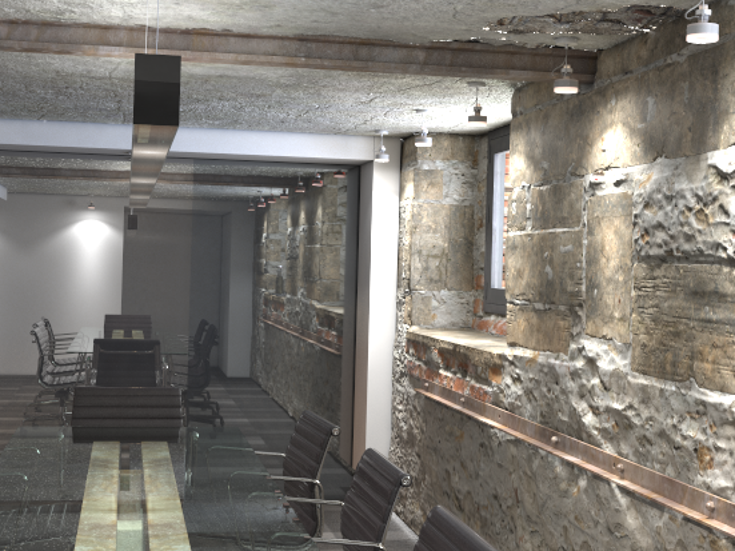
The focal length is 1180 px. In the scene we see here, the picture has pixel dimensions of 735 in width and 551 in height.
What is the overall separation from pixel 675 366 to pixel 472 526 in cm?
208

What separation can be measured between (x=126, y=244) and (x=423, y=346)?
1945mm

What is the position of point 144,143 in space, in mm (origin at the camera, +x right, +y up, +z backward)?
(-408, 242, -2153)

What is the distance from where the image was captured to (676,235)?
334cm

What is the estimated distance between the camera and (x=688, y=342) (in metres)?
3.28

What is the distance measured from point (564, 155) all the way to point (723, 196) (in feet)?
3.91

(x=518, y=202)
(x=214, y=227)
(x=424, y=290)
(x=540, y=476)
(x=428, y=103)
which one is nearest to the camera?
(x=540, y=476)

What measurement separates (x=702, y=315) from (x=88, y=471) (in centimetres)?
202

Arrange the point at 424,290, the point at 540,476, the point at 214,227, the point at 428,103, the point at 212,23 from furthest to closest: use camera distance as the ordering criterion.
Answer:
1. the point at 214,227
2. the point at 424,290
3. the point at 428,103
4. the point at 540,476
5. the point at 212,23

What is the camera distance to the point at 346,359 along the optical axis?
711cm

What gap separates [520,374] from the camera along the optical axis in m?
4.64

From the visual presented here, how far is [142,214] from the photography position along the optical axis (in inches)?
271

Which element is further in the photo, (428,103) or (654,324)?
(428,103)

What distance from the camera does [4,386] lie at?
22.1 feet

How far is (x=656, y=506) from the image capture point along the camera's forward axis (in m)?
3.46

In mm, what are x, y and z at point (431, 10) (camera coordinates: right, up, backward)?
(183, 760, -3378)

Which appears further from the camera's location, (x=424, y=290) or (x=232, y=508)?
(x=424, y=290)

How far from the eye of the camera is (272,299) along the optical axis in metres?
7.02

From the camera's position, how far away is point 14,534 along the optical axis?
2.99 m

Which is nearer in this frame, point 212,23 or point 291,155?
point 212,23

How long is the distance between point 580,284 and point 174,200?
3455mm

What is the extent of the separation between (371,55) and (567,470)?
158cm

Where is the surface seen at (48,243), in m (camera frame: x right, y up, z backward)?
(-1.84, 0.18, -6.78)
